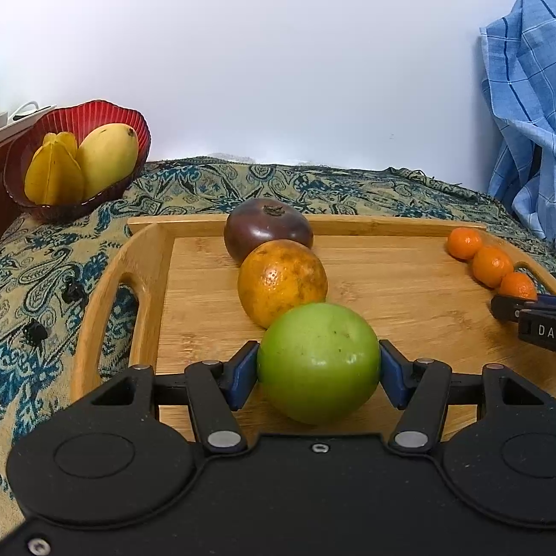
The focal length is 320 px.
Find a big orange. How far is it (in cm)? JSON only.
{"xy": [282, 275], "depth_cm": 17.0}
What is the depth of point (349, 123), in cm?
59.0
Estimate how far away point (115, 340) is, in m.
0.168
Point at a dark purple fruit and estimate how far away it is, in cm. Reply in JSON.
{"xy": [255, 223], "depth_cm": 21.4}
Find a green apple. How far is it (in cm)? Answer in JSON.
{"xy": [320, 354], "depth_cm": 12.0}
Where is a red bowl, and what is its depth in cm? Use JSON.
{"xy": [82, 118], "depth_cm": 34.3}
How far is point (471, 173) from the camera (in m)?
0.723
